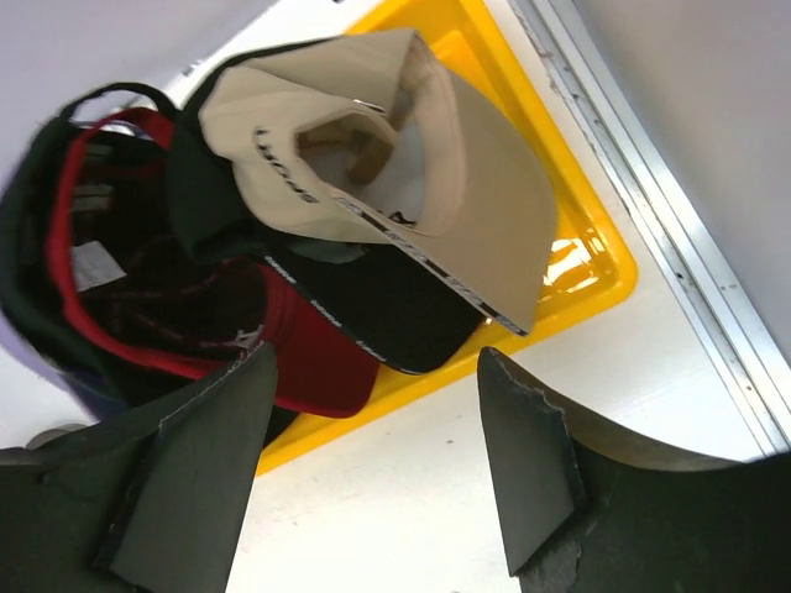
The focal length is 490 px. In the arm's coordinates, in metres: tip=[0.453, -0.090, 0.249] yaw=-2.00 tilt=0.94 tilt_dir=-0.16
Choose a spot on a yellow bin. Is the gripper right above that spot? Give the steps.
Yellow bin: at (591, 272)
Going straight down, the gripper lands at: (484, 329)
Error right in the image: about 0.069 m
Error up in the image: about 0.041 m
Image right, in the arm's axes = (cos(yaw), sin(yaw)) = (cos(-2.00), sin(-2.00)) = (-0.416, -0.909)
Image up, in the arm's axes = (-sin(yaw), cos(yaw)) = (0.909, -0.416)
Move = error right * image right + error up * image up = 0.069 * (-0.416, -0.909) + 0.041 * (0.909, -0.416) = (0.009, -0.080) m
New position = tip + move = (0.453, -0.090) + (0.009, -0.080) = (0.462, -0.170) m
Distance to move = sqrt(0.009^2 + (-0.080)^2) = 0.081 m
Lined up (within 0.02 m)? 0.081 >= 0.02, so no
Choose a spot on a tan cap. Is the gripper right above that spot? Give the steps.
Tan cap: at (355, 141)
Going straight down, the gripper lands at: (484, 329)
Error right in the image: about -0.088 m
Error up in the image: about 0.131 m
Image right, in the arm's axes = (cos(yaw), sin(yaw)) = (cos(-2.00), sin(-2.00)) = (-0.416, -0.909)
Image up, in the arm's axes = (-sin(yaw), cos(yaw)) = (0.909, -0.416)
Move = error right * image right + error up * image up = -0.088 * (-0.416, -0.909) + 0.131 * (0.909, -0.416) = (0.156, 0.025) m
New position = tip + move = (0.453, -0.090) + (0.156, 0.025) = (0.609, -0.065) m
Distance to move = sqrt(0.156^2 + 0.025^2) = 0.158 m
Lined up (within 0.02 m)? 0.158 >= 0.02, so no
